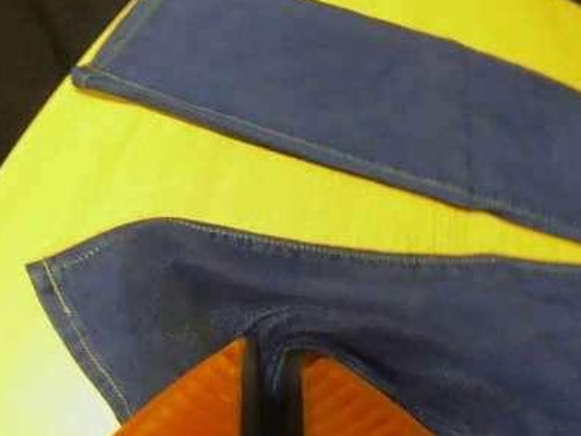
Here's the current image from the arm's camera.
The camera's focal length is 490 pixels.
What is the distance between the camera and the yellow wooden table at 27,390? About 19 cm.
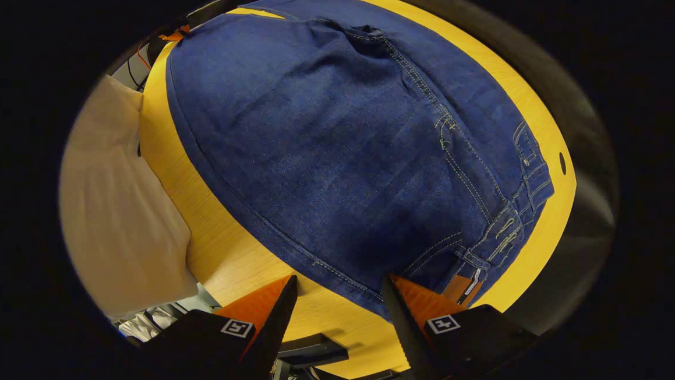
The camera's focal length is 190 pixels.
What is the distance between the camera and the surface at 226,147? About 13 cm.
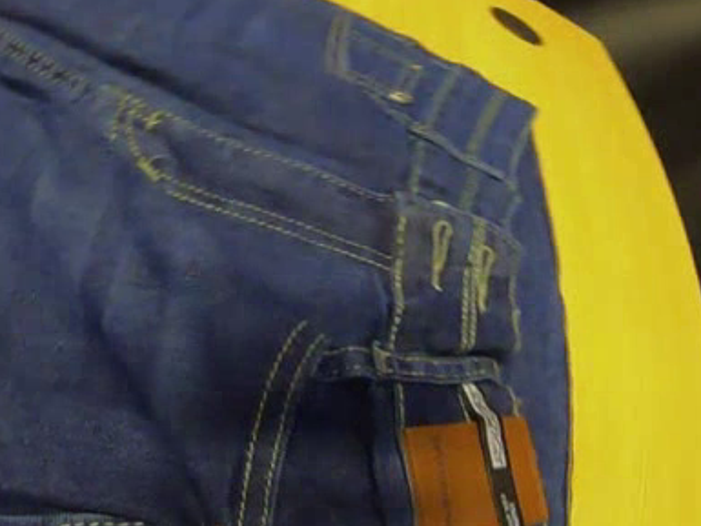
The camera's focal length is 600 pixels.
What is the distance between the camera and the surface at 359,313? About 20 cm.
